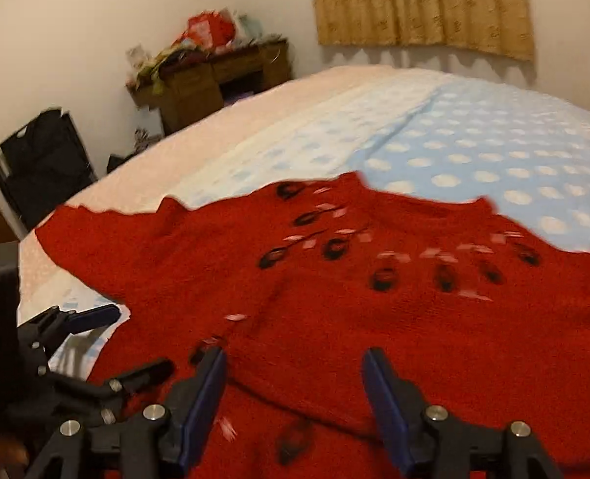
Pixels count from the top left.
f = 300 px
Input: Can you tell how far the point at <73, 144> is from the camera? I need it in m. Tell me briefly.
Output: The scene depth at the point at <73, 144> is 1.33 metres.
Input: please estimate depth for the point at <425, 62>
I need it in m. Answer in a sentence.
Output: The distance between the camera and the point at <425, 62> comes out to 1.54 metres.
Input: Distance from the point at <405, 331> to the point at <185, 36>? I need it in m. Use a full sentence.
Output: A straight line from the point at <185, 36> to the point at <405, 331> would be 2.35 metres long.
Input: Estimate how far from the lens the point at <303, 321> is. I need it in m. Tell me briefly.
Output: The point at <303, 321> sits 0.19 metres from the camera.
